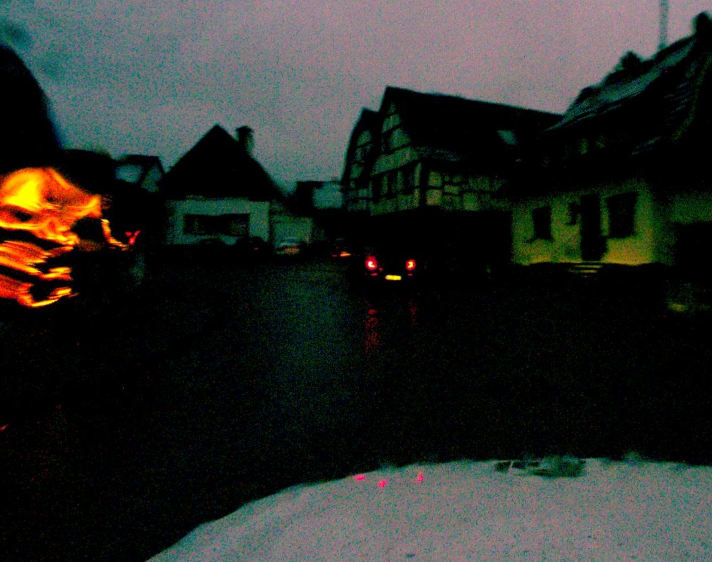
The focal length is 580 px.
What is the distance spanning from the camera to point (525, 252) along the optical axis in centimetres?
2403

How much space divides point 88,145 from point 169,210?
252 cm

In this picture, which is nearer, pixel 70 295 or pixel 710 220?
pixel 70 295

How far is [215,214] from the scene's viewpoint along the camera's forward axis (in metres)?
47.4

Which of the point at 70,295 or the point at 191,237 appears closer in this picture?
the point at 70,295

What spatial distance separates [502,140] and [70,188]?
18888 mm

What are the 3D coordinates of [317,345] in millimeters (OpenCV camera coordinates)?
(-500, 991, 9910)

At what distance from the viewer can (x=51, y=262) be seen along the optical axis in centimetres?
1283

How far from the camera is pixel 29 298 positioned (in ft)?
41.2

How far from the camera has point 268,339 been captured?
11.4 meters

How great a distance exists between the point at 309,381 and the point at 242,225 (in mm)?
41099

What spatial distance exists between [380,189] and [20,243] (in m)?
20.4

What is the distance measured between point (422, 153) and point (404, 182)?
90.7 inches

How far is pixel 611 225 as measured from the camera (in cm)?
1752

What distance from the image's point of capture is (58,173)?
15.6 metres

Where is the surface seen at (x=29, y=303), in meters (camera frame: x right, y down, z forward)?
(-5.38, 0.32, 12.38)

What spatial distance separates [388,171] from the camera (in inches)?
1180

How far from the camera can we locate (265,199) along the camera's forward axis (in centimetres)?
4737

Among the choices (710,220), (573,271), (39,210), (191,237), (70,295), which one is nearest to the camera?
(70,295)

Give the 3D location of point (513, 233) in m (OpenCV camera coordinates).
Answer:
(7.01, -2.08, 25.42)

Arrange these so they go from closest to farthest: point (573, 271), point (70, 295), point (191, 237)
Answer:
point (70, 295) → point (573, 271) → point (191, 237)

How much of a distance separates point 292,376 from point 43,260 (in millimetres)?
7120

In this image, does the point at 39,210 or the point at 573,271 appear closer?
the point at 39,210
